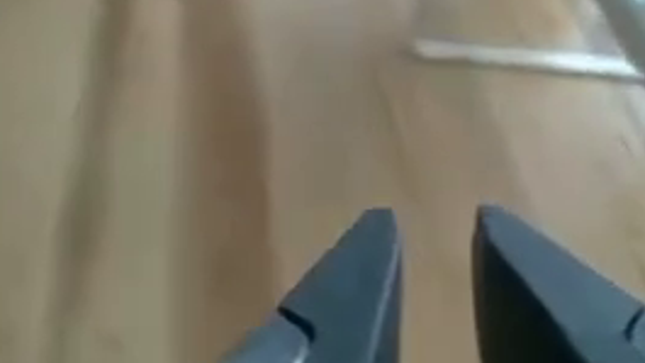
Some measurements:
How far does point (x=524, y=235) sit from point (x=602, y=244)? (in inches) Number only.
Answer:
12.5
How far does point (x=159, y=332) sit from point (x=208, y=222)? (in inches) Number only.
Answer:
2.3
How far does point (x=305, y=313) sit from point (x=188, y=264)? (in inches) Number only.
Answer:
10.3
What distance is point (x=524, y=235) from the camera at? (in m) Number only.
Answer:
0.093
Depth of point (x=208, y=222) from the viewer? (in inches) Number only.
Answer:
13.7
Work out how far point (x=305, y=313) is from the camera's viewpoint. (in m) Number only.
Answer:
0.075
